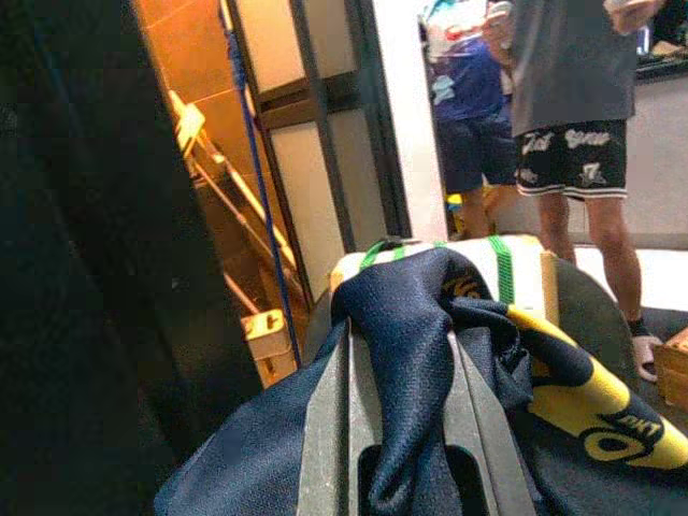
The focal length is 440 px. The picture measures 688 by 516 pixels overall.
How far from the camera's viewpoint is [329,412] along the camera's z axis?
76 mm

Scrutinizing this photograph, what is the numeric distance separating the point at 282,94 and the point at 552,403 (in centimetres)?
94.4

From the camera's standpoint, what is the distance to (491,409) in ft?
0.244

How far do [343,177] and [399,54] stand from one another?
33.5 cm

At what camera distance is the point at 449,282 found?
10.8 centimetres

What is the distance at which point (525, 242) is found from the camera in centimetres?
46.6

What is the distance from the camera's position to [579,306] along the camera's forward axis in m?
0.487

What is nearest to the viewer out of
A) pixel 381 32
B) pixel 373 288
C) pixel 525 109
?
pixel 373 288

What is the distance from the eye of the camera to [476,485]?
0.067 metres

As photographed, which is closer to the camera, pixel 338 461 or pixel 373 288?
pixel 338 461

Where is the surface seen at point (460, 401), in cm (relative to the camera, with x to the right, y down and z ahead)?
(2.0, 2.6, 7.6)

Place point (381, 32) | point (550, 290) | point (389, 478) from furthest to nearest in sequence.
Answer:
point (381, 32), point (550, 290), point (389, 478)

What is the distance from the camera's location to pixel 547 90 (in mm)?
1093

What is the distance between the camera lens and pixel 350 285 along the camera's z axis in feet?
0.321

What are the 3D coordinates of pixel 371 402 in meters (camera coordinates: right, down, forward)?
(0.005, 0.027, 0.079)

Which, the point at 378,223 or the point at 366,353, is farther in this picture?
the point at 378,223

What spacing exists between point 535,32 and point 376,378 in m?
1.248

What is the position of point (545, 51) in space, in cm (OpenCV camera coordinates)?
(50.0, -49.6, 107.5)

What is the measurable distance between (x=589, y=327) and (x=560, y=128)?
0.803m

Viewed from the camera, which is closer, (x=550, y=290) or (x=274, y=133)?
(x=550, y=290)

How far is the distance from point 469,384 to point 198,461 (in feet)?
0.226

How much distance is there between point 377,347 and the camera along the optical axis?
0.085 m

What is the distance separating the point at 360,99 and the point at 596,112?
1.898 feet
